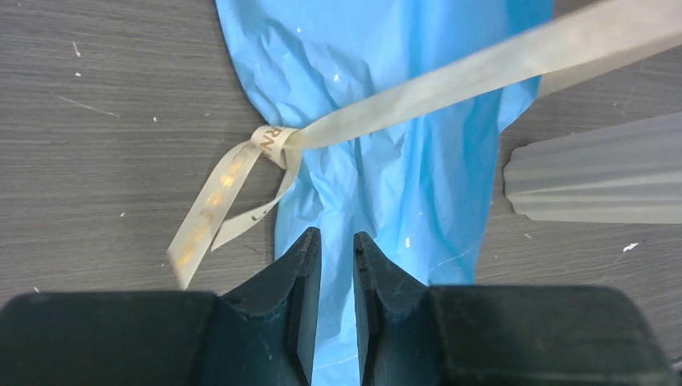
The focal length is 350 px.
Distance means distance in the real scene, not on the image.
<question>Measure pixel (372, 59) to pixel (62, 329), straight line. Write numbers in words.</question>
<answer>twenty-five centimetres</answer>
<question>Depth comparison between pixel (657, 152) and pixel (62, 329): which is farther?</question>
<answer>pixel (657, 152)</answer>
<question>I want to know how far pixel (191, 104) is from the camera. Write numbers in words.</question>
<answer>twenty-six centimetres</answer>
<question>Along the viewing direction, how far away is pixel (228, 322)? Write numbers in words.</question>
<answer>four centimetres</answer>
<question>Roughly how far is pixel (619, 130) from pixel (172, 40) in the actual scene? Write numbers in words.</question>
<answer>thirty-five centimetres</answer>
